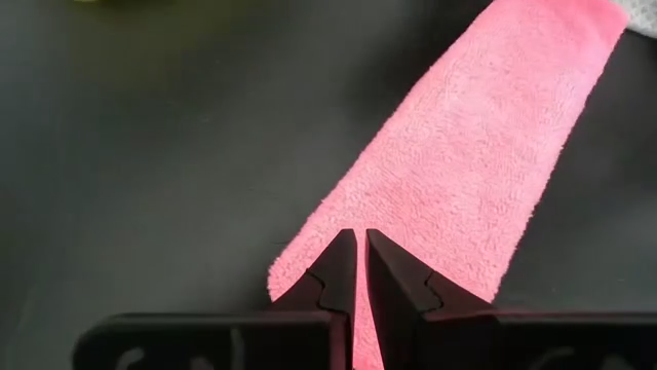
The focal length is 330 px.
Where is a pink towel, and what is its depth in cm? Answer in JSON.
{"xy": [441, 185], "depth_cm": 18.3}
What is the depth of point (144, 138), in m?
0.171
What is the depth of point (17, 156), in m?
0.157
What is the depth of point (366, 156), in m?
0.185
